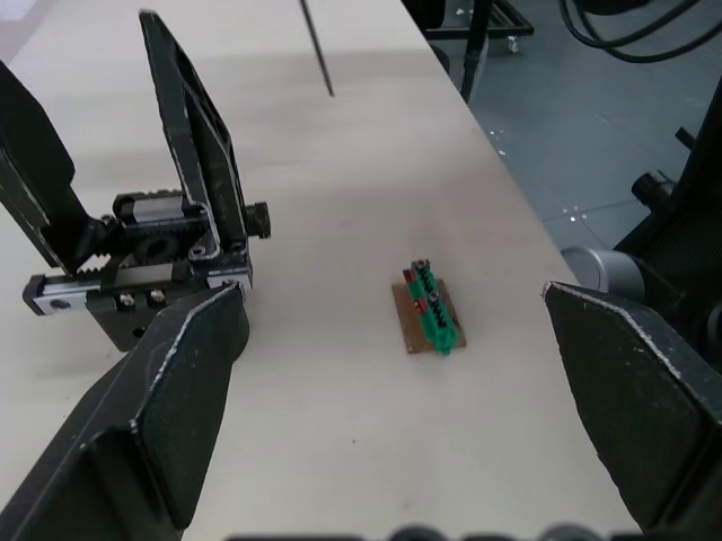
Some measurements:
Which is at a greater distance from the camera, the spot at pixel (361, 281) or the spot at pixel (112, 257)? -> The spot at pixel (361, 281).
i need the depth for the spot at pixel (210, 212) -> 143 mm.
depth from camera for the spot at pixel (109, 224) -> 161 mm.
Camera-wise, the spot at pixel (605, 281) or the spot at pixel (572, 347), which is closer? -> The spot at pixel (572, 347).
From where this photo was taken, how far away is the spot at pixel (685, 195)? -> 480 mm.
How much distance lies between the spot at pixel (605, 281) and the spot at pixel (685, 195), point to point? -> 224 mm.
